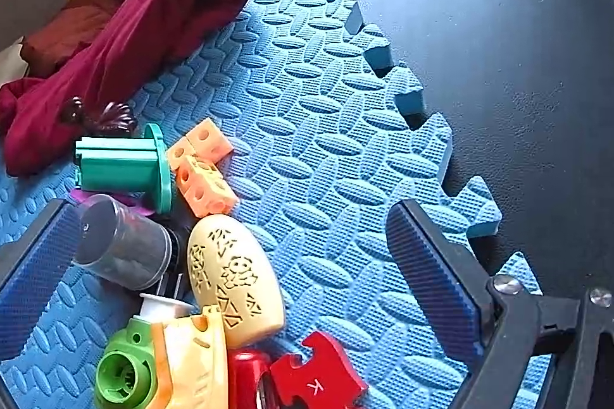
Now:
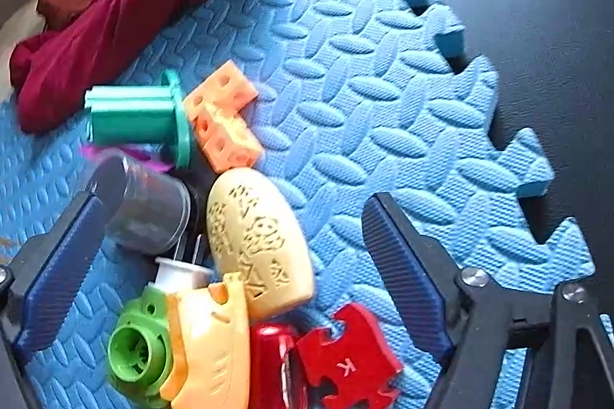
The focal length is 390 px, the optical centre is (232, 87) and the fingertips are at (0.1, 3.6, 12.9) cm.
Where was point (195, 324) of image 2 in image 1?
[178, 349]
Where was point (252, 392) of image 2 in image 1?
out of view
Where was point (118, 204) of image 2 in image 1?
[107, 244]
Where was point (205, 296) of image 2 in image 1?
[187, 324]
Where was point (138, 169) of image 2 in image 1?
[126, 213]
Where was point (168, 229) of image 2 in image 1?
[150, 268]
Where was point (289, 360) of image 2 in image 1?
[263, 381]
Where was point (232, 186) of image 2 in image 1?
[210, 230]
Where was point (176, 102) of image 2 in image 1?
[159, 154]
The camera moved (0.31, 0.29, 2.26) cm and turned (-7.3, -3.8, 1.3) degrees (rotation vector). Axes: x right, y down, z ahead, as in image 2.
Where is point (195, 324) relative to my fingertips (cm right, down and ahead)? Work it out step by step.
Match in image 1: (178, 349)
Lens distortion: too large to triangulate
Depth by eye: about 12.3 cm
Right of the camera: about -1.3 cm
Down from the camera: about 8.6 cm
From the fingertips = (right, down, depth) - fingertips = (-1.3, 8.6, 12.3) - (0.1, 3.6, 12.9) = (-1.4, 5.0, -0.6) cm
If I closed now, would that point be between the fingertips? no
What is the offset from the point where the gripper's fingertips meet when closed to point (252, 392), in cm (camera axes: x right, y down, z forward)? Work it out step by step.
Match in image 1: out of view, so can't triangulate
Depth by eye: about 11.8 cm
Right of the camera: about 0.8 cm
Down from the camera: about 11.9 cm
From the fingertips = (right, down, depth) - fingertips = (0.8, 11.9, 11.8) - (0.1, 3.6, 12.9) = (0.7, 8.3, -1.1) cm
If I closed now, would that point be between the fingertips? no
